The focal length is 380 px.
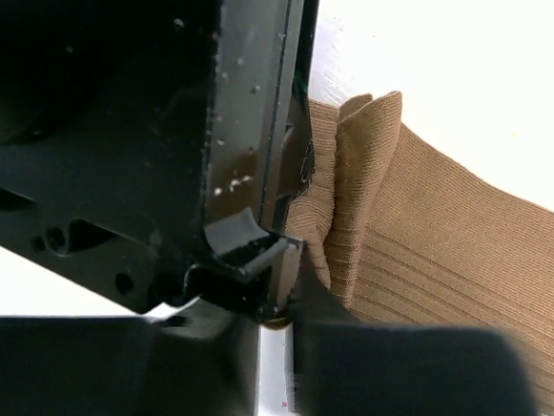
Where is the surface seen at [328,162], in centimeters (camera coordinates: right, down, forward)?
(2.1, -1.8, 14.8)

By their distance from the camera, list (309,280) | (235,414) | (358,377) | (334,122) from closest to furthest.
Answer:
(358,377) → (235,414) → (309,280) → (334,122)

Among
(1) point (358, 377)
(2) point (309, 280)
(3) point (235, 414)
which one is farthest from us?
(2) point (309, 280)

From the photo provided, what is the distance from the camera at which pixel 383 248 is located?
15.9 centimetres

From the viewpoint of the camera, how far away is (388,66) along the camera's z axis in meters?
0.163

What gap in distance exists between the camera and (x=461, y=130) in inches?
6.32

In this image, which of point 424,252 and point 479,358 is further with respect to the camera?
point 424,252

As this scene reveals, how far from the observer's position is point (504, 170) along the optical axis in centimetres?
15.9

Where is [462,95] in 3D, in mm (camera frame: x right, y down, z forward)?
(82, -49, 161)

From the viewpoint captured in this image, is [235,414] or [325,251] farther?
[325,251]

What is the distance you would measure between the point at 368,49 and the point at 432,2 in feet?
0.118

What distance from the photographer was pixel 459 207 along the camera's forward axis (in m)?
0.159

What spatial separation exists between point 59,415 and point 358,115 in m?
0.140

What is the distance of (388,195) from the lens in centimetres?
16.0

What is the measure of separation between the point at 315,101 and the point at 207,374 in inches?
4.79

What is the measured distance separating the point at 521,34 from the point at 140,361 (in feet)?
0.647

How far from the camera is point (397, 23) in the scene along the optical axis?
16.3 cm

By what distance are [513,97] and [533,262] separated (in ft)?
0.239

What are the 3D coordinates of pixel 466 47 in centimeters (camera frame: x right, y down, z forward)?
(8.4, -7.1, 16.1)

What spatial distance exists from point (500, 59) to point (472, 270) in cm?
9.4

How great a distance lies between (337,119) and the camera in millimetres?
153

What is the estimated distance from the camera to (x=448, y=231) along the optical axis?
0.521ft

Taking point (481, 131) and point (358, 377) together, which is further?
point (481, 131)
